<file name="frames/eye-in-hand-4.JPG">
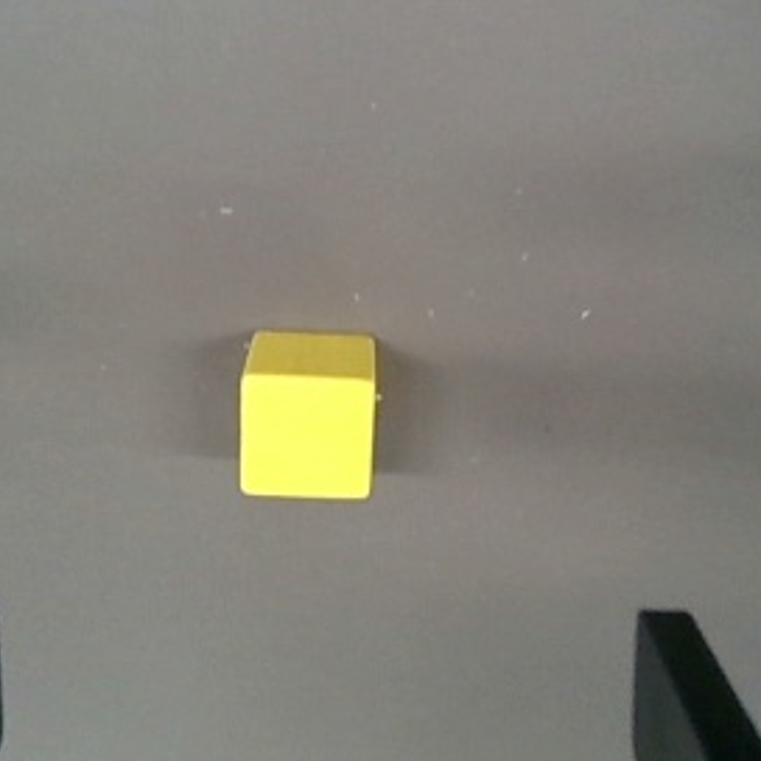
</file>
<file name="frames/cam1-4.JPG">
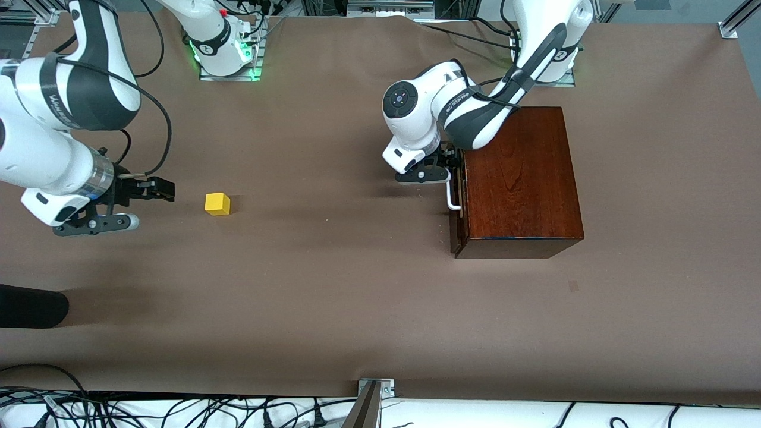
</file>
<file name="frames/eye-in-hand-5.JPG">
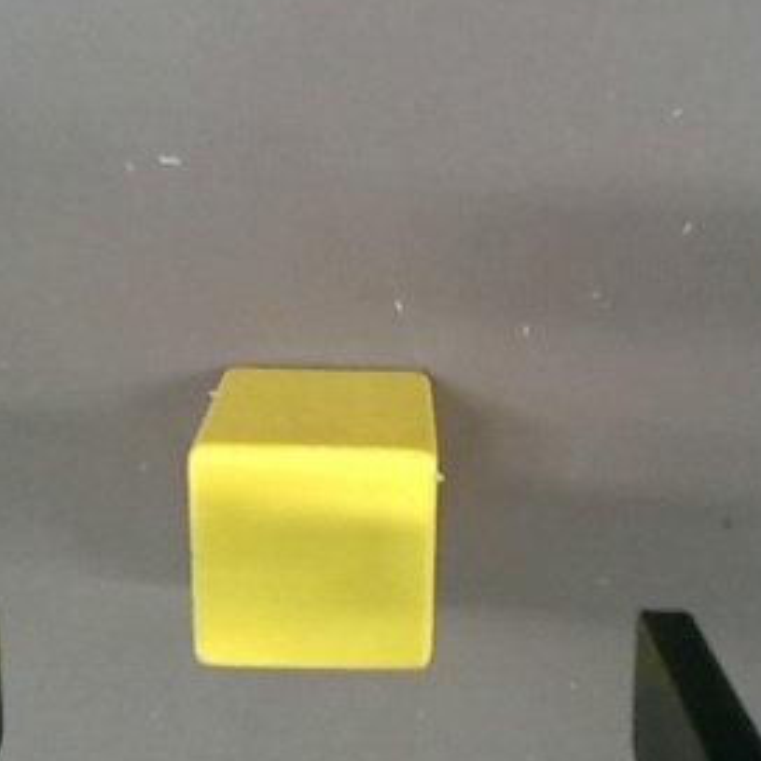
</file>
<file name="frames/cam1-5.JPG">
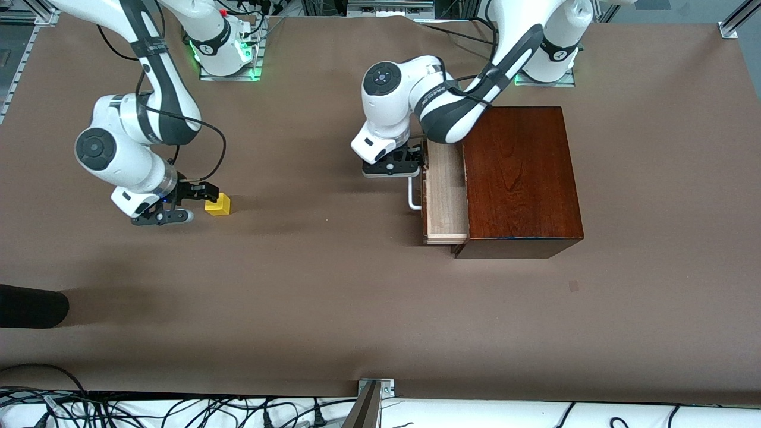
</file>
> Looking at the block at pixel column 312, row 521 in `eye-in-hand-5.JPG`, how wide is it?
The block at pixel column 312, row 521 in `eye-in-hand-5.JPG` is roughly 2.0 inches across.
